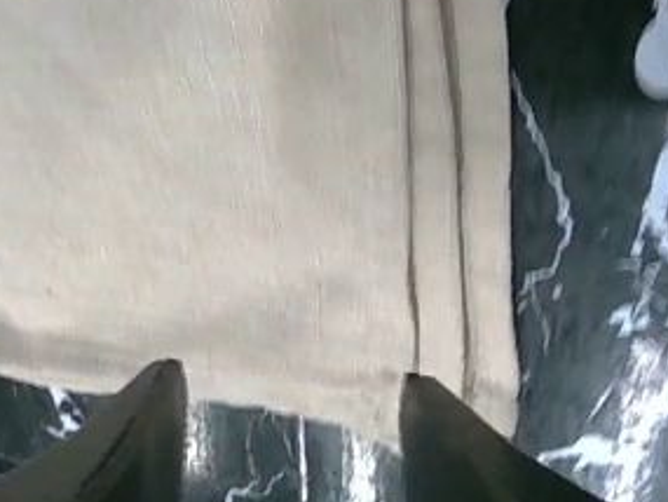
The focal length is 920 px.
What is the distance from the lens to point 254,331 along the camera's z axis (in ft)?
0.755

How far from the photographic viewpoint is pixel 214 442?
0.880 ft

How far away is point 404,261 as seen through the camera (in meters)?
0.201

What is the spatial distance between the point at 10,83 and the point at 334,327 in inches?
3.74

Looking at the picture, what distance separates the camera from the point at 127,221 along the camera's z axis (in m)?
0.225

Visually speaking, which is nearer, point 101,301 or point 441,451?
point 441,451

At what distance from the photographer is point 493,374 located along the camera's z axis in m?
0.211

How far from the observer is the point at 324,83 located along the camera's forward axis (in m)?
0.184

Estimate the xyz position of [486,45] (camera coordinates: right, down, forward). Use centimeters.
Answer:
(2.8, -3.7, 16.9)

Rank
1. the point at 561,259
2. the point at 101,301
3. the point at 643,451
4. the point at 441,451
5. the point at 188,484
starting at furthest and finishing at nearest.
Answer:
1. the point at 188,484
2. the point at 101,301
3. the point at 643,451
4. the point at 561,259
5. the point at 441,451

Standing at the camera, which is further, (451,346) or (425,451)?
(451,346)

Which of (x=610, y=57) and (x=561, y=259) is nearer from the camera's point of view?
(x=610, y=57)

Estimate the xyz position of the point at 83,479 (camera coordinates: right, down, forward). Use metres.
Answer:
(-0.027, 0.024, 0.097)

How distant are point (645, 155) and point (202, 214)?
9.9 cm

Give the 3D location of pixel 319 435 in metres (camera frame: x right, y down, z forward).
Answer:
(-0.004, 0.050, 0.250)

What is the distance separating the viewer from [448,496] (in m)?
0.101

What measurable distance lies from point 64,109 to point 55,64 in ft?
0.036

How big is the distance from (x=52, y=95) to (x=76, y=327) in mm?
73

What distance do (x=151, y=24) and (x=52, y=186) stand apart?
2.26 inches

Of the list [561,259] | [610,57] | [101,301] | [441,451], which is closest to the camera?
[441,451]

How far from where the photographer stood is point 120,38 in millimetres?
195

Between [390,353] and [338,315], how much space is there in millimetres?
15

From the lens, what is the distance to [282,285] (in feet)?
0.714
